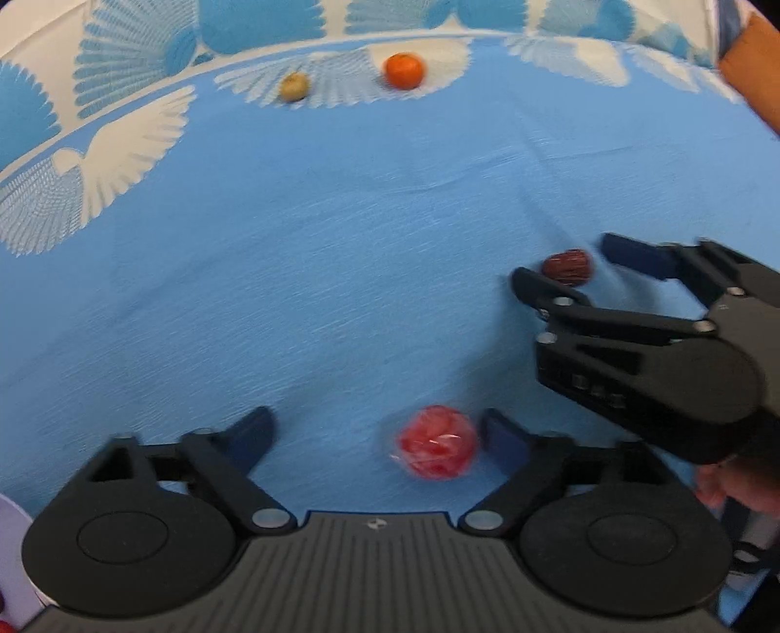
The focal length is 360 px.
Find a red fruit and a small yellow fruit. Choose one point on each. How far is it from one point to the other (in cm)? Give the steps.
Red fruit: at (437, 445), depth ≈ 12.7 cm
Small yellow fruit: at (293, 88), depth ≈ 25.3 cm
Gap in the image plane ≈ 26.1 cm
Depth gap = 25.3 - 12.7 = 12.6 cm
Straight-line distance = √(gap in the image plane² + depth gap²) = √(26.1² + 12.6²) = 29.0 cm
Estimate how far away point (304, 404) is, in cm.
15.4
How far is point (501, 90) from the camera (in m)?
0.27
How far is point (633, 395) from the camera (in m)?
0.08
